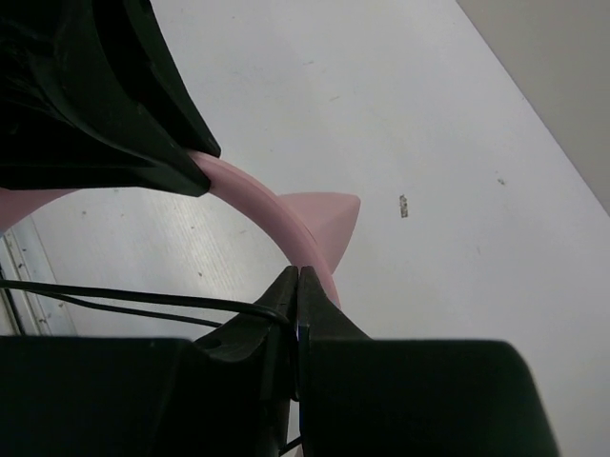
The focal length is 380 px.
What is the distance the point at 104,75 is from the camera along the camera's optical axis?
96mm

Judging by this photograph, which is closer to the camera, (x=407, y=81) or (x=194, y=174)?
(x=194, y=174)

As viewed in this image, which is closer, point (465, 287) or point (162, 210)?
point (162, 210)

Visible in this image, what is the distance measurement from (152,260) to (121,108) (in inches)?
12.10

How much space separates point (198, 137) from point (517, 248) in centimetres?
47.7

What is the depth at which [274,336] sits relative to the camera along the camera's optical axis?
3.13 inches

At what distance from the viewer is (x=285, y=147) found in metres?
0.465

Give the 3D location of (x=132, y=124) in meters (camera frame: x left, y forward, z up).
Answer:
(0.056, 0.114, 0.031)

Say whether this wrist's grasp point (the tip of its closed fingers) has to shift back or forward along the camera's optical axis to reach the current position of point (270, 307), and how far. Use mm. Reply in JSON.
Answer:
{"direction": "back", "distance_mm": 51}

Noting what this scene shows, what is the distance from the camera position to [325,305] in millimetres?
100

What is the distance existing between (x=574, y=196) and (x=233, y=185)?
581mm

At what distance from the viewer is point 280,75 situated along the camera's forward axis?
0.498m

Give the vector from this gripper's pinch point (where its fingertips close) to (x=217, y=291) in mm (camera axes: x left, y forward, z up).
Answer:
(94, 241, -50)

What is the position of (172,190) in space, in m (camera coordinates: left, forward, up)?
(0.063, 0.166, 0.015)

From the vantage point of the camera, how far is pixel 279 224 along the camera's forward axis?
0.537 feet

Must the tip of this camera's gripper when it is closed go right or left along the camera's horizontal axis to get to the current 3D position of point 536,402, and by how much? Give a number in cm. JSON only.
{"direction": "right", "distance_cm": 2.5}

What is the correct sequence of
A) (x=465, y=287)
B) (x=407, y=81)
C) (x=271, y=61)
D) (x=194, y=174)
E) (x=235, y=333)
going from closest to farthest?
(x=235, y=333) → (x=194, y=174) → (x=465, y=287) → (x=271, y=61) → (x=407, y=81)

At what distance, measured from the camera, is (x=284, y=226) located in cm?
16.4

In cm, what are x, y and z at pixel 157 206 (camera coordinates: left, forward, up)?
(16.9, 40.4, 2.1)

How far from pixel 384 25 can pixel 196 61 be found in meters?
0.296

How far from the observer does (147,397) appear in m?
0.030

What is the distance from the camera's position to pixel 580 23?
1.624 ft

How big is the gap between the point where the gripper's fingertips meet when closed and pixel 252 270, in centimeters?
26.5

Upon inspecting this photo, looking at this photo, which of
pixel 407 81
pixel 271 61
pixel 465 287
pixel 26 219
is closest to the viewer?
pixel 26 219

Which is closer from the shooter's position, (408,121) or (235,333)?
(235,333)
